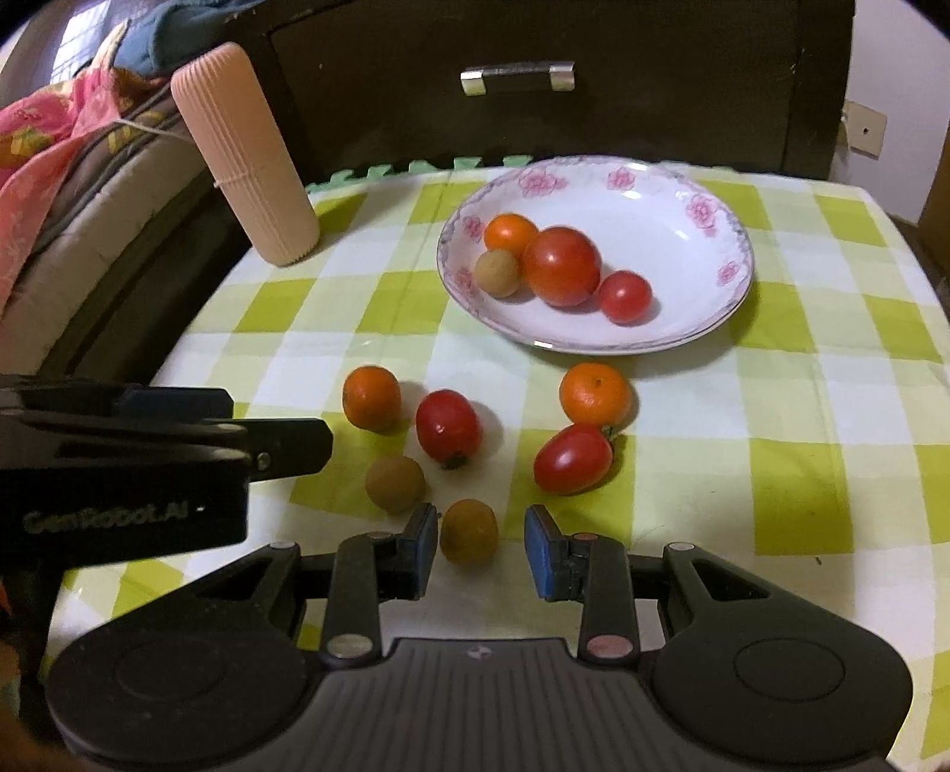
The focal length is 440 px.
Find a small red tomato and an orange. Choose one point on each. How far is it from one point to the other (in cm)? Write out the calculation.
Small red tomato: pixel (446, 421), depth ~ 19.6 cm
Orange: pixel (371, 389), depth ~ 20.9 cm
Difference across the image ~ 4.0 cm
Depth difference = 20.9 - 19.6 = 1.3 cm
Total distance = sqrt(difference across the image**2 + depth difference**2) = sqrt(4.0**2 + 1.3**2) = 4.2 cm
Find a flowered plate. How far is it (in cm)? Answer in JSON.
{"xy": [654, 223], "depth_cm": 26.2}
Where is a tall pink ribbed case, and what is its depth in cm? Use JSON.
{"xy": [219, 97], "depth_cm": 19.4}
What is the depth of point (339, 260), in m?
0.32
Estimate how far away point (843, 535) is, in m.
0.15
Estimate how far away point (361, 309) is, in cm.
28.1
